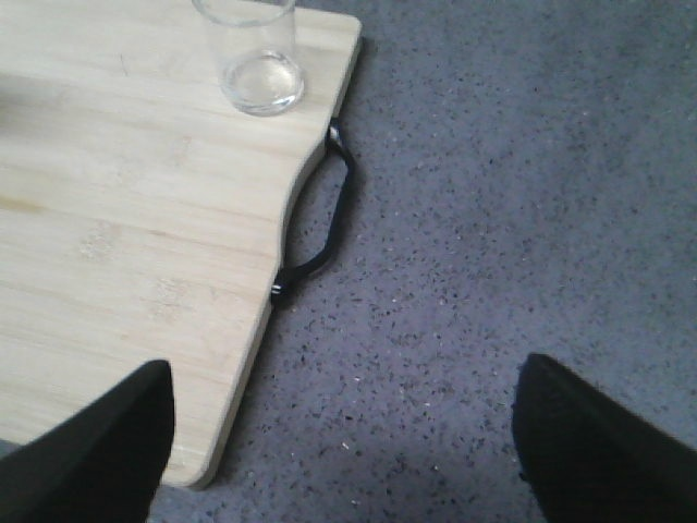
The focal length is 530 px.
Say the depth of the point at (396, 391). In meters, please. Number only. 0.229
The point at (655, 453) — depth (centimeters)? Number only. 7.8
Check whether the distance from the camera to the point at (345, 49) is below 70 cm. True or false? true
